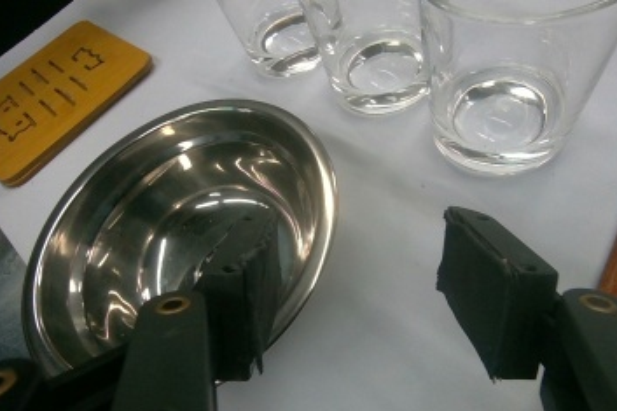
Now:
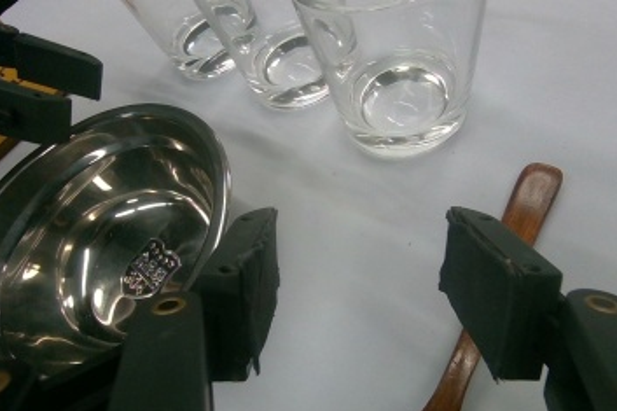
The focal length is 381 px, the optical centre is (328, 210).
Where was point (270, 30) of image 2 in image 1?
[357, 32]
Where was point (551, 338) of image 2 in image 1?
on the gripper
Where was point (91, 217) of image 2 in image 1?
[172, 208]
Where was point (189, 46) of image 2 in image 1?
[266, 43]
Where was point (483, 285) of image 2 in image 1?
on the gripper
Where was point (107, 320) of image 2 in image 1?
hidden
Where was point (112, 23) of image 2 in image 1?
[185, 15]
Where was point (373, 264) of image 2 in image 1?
hidden
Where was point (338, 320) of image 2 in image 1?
[429, 340]
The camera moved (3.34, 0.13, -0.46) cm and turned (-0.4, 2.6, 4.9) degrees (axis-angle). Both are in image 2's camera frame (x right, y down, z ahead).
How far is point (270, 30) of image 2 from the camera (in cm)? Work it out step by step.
Match in image 1: (357, 32)
Lens distortion: small
Corrected for the turn = (357, 32) rotated by (0.4, -2.6, -4.9) degrees = (324, 28)
Parallax in x = 324 - 270 = 54 px
Pixels from centre = 324 - 328 = -4 px
Depth = (focal length · move right - pixels from centre · move ahead) / parallax = (381 · 3.34 - (-4) · (-0.46)) / 54 = (1272.54 - 1.84) / 54 = 1270.7 / 54 = 23.5 cm
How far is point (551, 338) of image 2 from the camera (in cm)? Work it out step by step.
Match in image 1: it moves with the camera, so can't triangulate
Depth ≈ 6.9 cm
